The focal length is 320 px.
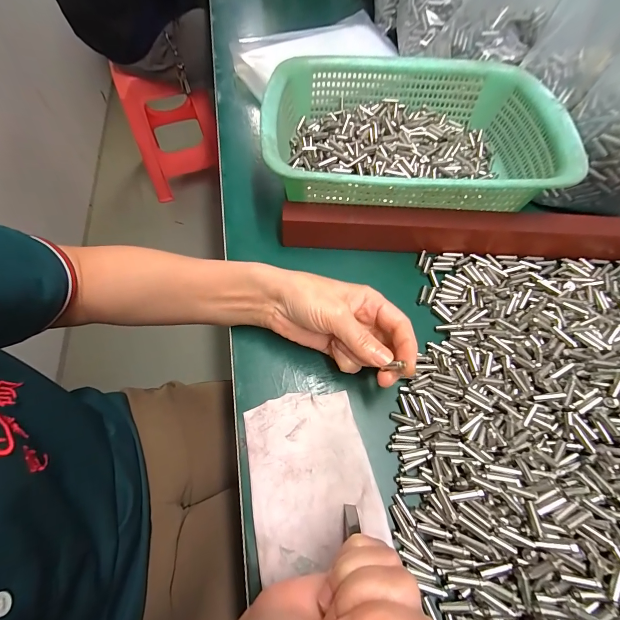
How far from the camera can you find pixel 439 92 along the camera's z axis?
0.410 metres

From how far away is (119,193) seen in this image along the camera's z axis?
1.563m

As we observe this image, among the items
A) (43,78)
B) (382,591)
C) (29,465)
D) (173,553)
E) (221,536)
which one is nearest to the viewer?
(382,591)

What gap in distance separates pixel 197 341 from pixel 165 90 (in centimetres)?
99.7

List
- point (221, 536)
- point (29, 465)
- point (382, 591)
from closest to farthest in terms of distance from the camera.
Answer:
point (382, 591), point (29, 465), point (221, 536)

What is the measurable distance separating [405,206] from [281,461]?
0.839ft

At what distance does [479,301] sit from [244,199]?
27.0 centimetres

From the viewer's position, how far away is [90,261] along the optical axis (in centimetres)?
27.3

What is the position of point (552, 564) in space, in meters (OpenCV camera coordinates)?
(0.139, 0.147, 0.186)

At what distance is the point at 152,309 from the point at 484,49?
1.627 feet

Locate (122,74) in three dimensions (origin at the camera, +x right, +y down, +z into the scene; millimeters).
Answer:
(-621, -774, 1040)

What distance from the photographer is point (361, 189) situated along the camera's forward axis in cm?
30.0

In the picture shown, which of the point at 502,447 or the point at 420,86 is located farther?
the point at 420,86

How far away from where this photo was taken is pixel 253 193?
37.2 cm

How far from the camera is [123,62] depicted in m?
1.021

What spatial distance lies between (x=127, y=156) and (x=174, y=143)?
245mm

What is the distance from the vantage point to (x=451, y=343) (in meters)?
0.282

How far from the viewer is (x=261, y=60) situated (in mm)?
493

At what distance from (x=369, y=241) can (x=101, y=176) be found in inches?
67.67

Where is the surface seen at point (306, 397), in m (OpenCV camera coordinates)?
(-0.003, 0.071, 0.253)

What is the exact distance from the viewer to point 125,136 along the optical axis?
1433 mm

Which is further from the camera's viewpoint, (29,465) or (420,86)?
(420,86)
